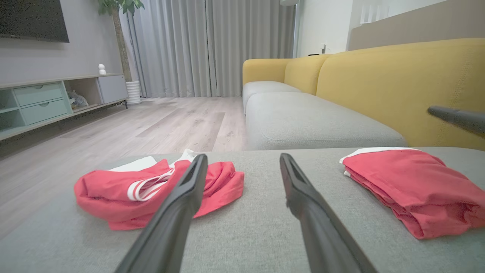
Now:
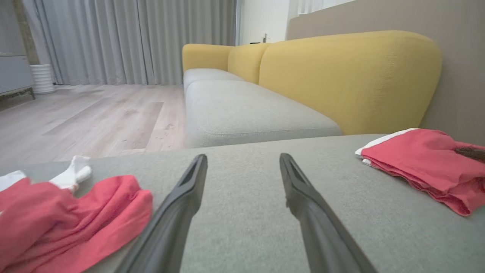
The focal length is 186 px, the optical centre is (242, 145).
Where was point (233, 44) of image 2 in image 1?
[290, 56]
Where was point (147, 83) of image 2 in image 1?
[211, 96]
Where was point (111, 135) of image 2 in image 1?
[184, 139]
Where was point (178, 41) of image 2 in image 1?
[239, 56]
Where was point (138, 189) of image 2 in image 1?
[234, 171]
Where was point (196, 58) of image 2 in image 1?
[255, 72]
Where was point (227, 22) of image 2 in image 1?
[286, 36]
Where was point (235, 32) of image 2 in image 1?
[293, 45]
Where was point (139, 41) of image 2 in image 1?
[206, 60]
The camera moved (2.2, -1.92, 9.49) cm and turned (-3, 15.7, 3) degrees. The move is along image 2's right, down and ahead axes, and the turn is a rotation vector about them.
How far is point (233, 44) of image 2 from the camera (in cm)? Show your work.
Same point in image 1: (290, 56)
Lens distortion: small
With the camera's turn undone = (290, 56) rotated by (3, -15.7, -3) degrees = (234, 45)
Parallax in x = 234 − 233 = 1 px, too small to triangulate
Depth ≈ 338.7 cm
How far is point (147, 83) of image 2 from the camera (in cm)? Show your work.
Same point in image 1: (211, 96)
Lens distortion: small
With the camera's turn undone = (211, 96) rotated by (3, -15.7, -3) degrees = (150, 84)
Parallax in x = 150 − 147 = 3 px, too small to triangulate
Depth ≈ 322.5 cm
